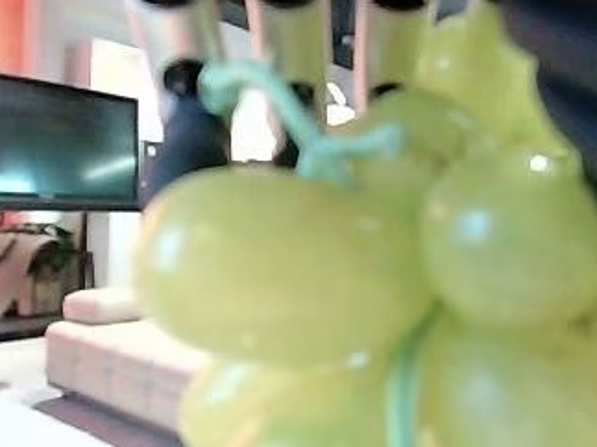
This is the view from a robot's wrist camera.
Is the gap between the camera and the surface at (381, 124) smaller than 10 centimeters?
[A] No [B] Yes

B

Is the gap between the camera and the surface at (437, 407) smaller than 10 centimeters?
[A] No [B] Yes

B

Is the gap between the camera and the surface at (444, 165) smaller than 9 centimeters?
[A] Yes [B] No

A

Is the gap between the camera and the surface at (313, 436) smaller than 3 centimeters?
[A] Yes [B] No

B

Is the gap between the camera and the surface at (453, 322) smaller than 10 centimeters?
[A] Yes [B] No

A

